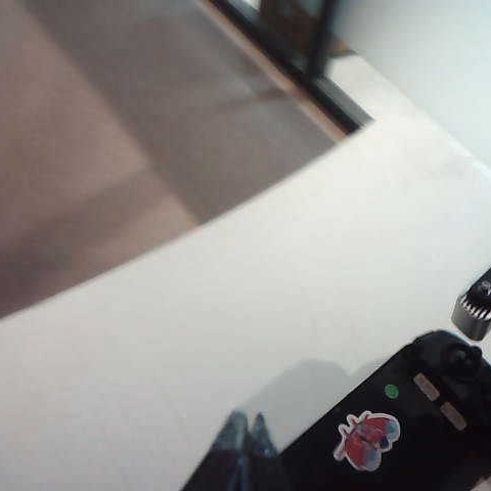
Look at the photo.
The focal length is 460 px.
Not the length, the width: how wide is the red sticker? Answer in a sentence. -> It's about 34 millimeters across.
What's the distance to the red sticker from the camera position? Answer in a sentence. -> It's about 299 millimeters away.
